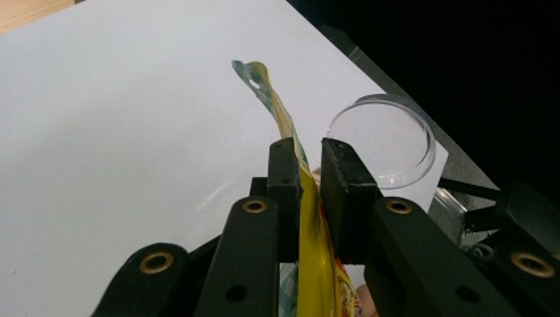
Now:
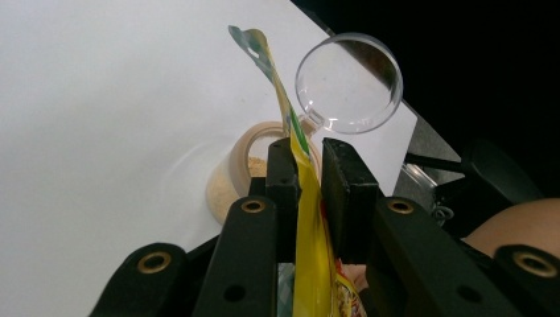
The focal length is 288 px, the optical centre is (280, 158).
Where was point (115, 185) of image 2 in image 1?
[148, 220]
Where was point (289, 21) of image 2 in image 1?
[321, 54]
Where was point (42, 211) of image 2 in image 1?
[83, 244]
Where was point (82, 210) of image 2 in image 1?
[117, 244]
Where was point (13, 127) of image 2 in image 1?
[63, 162]
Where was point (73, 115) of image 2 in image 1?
[114, 151]
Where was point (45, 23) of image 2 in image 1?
[96, 63]
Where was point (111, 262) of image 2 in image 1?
hidden
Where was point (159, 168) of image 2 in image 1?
[189, 203]
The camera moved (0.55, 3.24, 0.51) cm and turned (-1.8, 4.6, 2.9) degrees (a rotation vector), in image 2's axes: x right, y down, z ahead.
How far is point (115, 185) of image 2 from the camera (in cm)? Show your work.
Match in image 1: (148, 220)
Lens distortion: small
With the camera's turn undone = (148, 220) rotated by (1.8, -4.6, -2.9) degrees = (123, 220)
Disparity in y = 220 - 185 = 35 px
Pixels from centre = 220 - 158 = 62 px
Depth = (focal length · move down - pixels from centre · move ahead) / disparity = (288 · 3.24 - 62 · 0.51) / 35 = (933.12 - 31.62) / 35 = 901.5 / 35 = 25.8 cm
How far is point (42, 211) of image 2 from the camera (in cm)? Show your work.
Match in image 1: (83, 244)
Lens distortion: small
With the camera's turn undone = (83, 244) rotated by (1.8, -4.6, -2.9) degrees = (54, 250)
Disparity in y = 250 - 211 = 39 px
Pixels from centre = 250 - 158 = 92 px
Depth = (focal length · move down - pixels from centre · move ahead) / disparity = (288 · 3.24 - 92 · 0.51) / 39 = (933.12 - 46.92) / 39 = 886.2 / 39 = 22.7 cm
